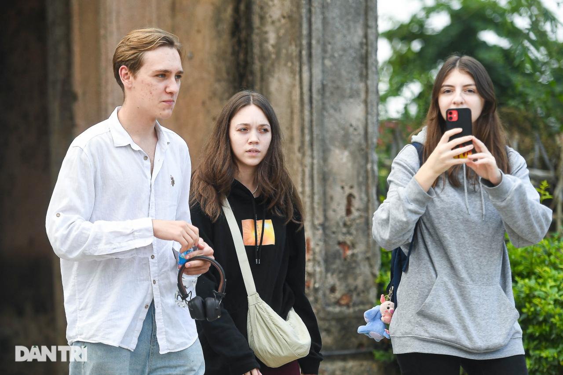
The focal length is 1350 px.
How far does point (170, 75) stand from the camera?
16.2ft

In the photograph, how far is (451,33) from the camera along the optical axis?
33.2 metres

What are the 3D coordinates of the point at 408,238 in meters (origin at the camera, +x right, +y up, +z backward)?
(0.50, -0.20, -5.30)

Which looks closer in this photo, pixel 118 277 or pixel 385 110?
pixel 118 277

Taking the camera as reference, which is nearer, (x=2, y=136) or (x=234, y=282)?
(x=234, y=282)

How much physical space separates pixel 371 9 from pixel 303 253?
4226mm

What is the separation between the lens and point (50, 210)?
14.9 feet

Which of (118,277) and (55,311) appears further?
(55,311)

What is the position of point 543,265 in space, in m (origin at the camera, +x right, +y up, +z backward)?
(1.78, -0.53, -9.19)

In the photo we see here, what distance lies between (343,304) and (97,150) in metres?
5.52

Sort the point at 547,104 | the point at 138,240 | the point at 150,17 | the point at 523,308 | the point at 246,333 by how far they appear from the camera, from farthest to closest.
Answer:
the point at 547,104, the point at 150,17, the point at 523,308, the point at 246,333, the point at 138,240

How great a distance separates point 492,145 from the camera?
18.5 ft

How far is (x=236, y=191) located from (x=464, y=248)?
4.06 ft

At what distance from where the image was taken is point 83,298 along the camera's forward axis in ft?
15.3

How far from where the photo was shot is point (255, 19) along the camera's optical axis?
10.2 meters

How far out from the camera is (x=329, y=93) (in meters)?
9.98

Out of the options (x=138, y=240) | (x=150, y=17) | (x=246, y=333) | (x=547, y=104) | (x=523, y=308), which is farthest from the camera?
(x=547, y=104)

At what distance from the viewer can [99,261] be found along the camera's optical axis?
4719 mm

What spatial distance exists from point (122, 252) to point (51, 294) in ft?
29.7

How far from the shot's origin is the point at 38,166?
1358 centimetres

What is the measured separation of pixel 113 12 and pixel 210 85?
0.94 meters

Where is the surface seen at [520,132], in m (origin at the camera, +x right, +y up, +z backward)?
(2.30, 0.53, -13.05)

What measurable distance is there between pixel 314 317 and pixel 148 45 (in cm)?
191
